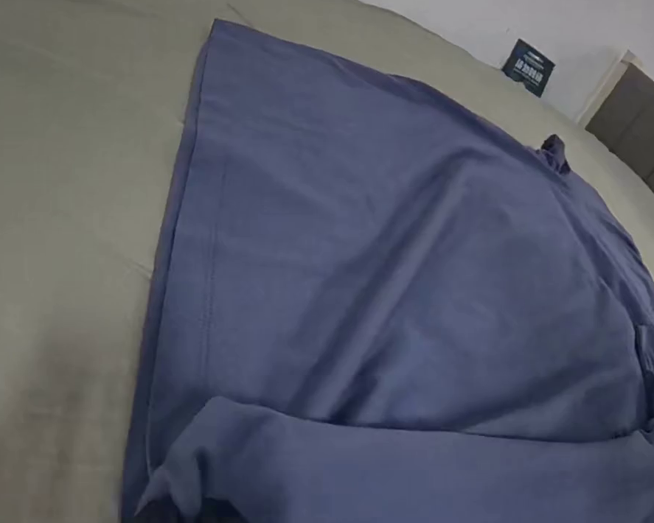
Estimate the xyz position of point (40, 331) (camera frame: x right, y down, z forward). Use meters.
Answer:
(-0.105, 0.024, 0.128)

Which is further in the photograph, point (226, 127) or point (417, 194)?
point (417, 194)

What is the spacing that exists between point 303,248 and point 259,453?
0.358 feet

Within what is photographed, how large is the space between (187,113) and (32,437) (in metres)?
0.216

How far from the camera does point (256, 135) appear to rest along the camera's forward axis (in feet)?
0.864

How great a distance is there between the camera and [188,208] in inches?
7.82

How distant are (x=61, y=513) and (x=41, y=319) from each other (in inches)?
2.94

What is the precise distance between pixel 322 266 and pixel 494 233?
0.161m

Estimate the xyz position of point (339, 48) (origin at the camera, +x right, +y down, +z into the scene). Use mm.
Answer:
(30, -260, 484)

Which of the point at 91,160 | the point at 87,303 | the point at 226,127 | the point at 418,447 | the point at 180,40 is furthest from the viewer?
the point at 180,40

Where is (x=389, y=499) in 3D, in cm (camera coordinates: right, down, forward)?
(3.0, 9.0, 14.8)

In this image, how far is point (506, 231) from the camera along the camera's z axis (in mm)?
317

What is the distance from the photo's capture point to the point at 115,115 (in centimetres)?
22.5

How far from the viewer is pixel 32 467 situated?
0.323ft

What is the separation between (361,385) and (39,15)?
1.357 feet

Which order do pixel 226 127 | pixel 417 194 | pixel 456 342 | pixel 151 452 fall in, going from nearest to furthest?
pixel 151 452 < pixel 456 342 < pixel 226 127 < pixel 417 194

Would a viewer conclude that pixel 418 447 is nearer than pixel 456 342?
Yes

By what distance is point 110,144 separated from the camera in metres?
0.207

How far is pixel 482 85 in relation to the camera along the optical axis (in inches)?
29.29

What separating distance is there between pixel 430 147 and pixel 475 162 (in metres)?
0.044

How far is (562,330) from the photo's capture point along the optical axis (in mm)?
276

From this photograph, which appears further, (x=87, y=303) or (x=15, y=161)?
(x=15, y=161)

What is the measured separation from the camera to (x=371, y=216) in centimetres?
25.8
